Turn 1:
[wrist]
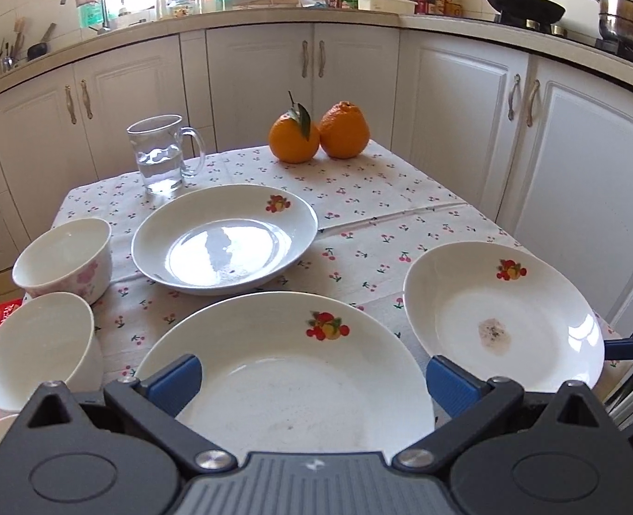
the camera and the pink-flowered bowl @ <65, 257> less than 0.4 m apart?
Yep

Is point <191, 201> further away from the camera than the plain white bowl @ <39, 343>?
Yep

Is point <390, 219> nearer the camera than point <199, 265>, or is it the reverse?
Point <199, 265>

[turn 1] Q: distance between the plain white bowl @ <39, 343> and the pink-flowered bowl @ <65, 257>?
0.12 m

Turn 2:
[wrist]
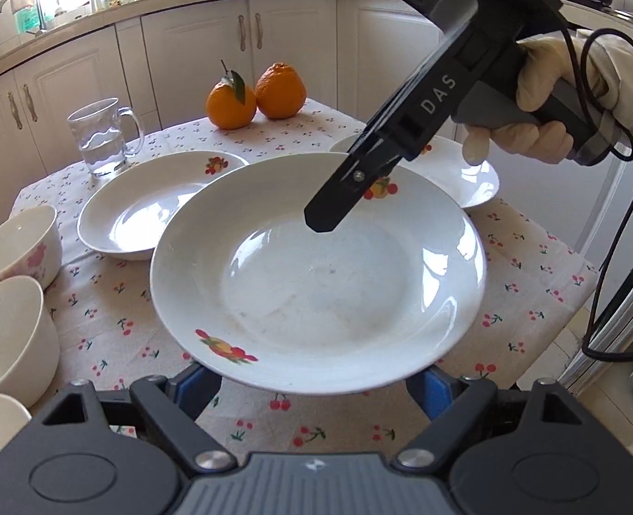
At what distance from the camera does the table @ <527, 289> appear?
0.24 m

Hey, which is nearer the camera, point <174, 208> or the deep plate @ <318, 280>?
The deep plate @ <318, 280>

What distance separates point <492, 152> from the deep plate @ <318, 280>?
0.93 m

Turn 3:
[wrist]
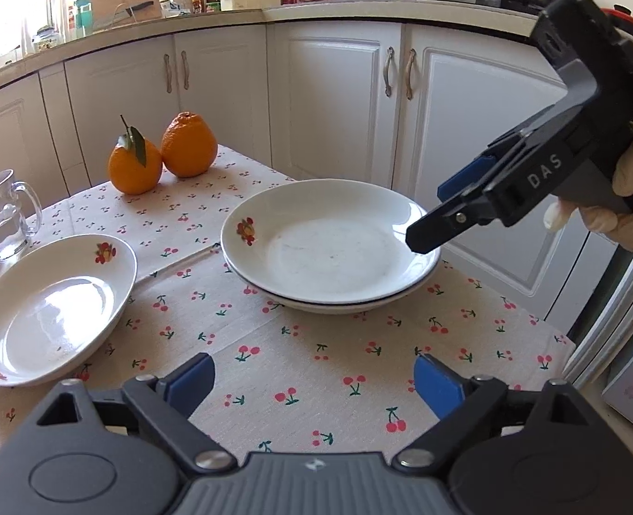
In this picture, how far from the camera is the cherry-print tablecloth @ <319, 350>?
0.23 m

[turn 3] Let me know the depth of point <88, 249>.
0.28 m

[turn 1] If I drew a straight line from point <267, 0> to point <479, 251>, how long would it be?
1.52 m

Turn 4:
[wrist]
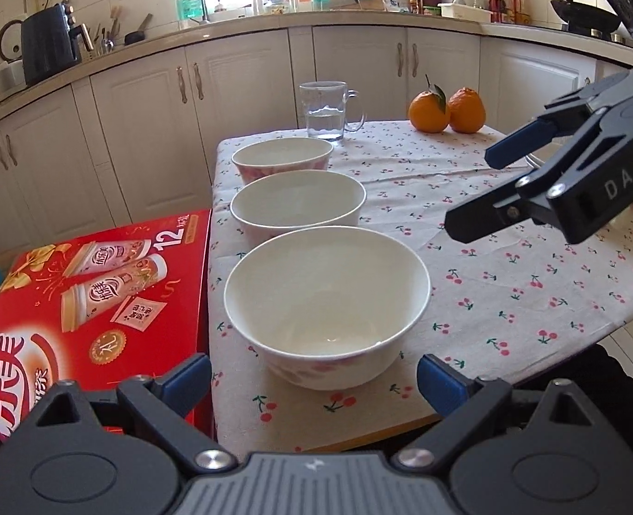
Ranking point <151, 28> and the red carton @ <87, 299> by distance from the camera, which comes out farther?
Point <151, 28>

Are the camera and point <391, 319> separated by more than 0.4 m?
Nope

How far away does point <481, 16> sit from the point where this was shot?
1.14 m

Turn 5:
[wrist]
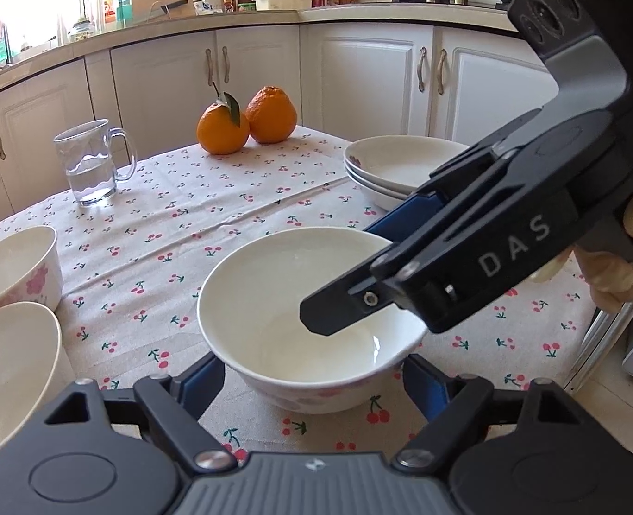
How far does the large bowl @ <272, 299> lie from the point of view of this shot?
0.19 m

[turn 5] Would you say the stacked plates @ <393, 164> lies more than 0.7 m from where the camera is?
Nope

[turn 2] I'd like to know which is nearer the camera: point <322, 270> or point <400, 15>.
Point <322, 270>

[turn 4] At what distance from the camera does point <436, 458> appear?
0.06 m

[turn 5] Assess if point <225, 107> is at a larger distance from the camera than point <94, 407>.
Yep

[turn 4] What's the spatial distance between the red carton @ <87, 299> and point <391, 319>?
0.31 m

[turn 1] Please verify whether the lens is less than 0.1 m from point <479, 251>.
Nope

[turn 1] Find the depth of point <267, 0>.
1.23 m

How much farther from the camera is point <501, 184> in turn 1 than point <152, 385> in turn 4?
0.87 m

